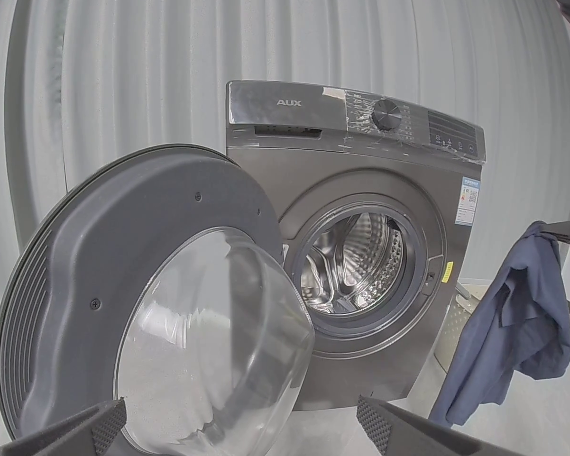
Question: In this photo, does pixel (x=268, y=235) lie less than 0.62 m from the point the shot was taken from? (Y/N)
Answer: Y

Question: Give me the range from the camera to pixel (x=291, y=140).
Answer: 45.3 cm

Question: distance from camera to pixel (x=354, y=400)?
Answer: 64.3 cm

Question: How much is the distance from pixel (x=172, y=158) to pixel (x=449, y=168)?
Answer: 56.8 cm

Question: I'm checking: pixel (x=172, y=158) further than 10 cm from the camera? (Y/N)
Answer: Y

